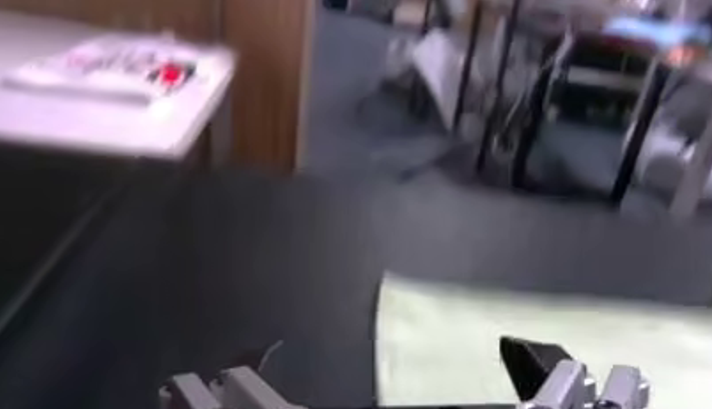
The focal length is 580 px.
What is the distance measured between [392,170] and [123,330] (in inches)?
93.57

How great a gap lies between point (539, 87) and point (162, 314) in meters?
2.092

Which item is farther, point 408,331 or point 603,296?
point 603,296

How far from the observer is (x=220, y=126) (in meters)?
1.187

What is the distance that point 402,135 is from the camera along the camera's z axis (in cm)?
317.5

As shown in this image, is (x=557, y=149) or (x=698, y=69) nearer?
(x=698, y=69)

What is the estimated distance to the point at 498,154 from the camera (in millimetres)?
2811

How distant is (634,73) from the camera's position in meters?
3.860

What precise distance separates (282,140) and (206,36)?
391 mm

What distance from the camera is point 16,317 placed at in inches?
15.30

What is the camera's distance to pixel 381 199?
24.13 inches

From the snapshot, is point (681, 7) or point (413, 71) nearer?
point (681, 7)

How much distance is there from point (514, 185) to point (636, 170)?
809mm

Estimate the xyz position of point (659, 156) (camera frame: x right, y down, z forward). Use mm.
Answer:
(1444, -226, 2716)

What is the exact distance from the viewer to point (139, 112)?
76.4cm

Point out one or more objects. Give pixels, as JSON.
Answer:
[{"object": "green cloth", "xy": [656, 402]}]

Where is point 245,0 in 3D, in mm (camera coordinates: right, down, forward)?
(-226, -418, 1209)

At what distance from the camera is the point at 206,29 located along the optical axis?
4.376 ft
